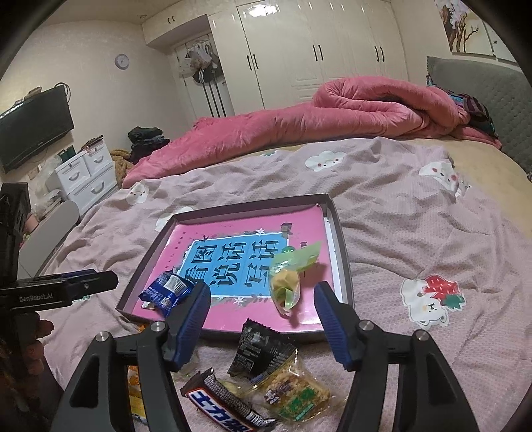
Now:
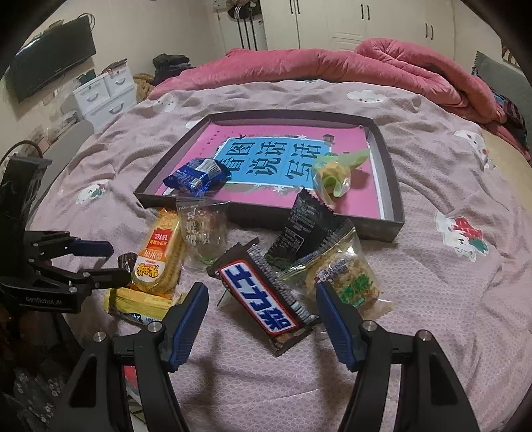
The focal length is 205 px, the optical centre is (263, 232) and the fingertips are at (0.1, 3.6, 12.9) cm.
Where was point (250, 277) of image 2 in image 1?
[209, 399]
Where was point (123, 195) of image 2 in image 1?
[107, 306]
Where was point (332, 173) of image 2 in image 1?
[282, 284]
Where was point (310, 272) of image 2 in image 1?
[262, 389]
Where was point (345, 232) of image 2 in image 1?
[289, 354]
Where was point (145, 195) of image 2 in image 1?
[124, 312]
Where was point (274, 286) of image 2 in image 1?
[229, 405]
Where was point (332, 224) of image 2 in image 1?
[280, 344]
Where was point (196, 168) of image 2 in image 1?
[164, 285]
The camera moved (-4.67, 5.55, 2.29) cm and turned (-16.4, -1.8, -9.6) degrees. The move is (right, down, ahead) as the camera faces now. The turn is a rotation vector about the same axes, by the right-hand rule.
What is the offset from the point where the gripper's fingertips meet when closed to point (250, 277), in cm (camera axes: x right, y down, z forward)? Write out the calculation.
Match in image 1: (209, 399)
Lens distortion: too large to triangulate
Depth by eye ≈ 12.3 cm
Right of the camera = (x - centre x) × depth / focal length = (250 - 263) × 12.3 / 205 = -0.8 cm
Down from the camera = (y - centre y) × depth / focal length = (277 - 232) × 12.3 / 205 = 2.7 cm
Offset = (right, down, depth) - fingertips = (-0.8, 2.7, 12.3) - (0.1, 3.6, 12.9) = (-0.9, -0.9, -0.6) cm
Between the fingers? maybe
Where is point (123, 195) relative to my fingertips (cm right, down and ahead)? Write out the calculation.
Match in image 1: (107, 306)
Lens distortion: too large to triangulate
Depth by eye ≈ 24.4 cm
Right of the camera ≈ -20.5 cm
Down from the camera ≈ -5.4 cm
Offset = (right, down, depth) - fingertips = (-20.5, -5.4, 24.4) - (0.1, 3.6, 12.9) = (-20.6, -9.0, 11.5) cm
Between the fingers? no
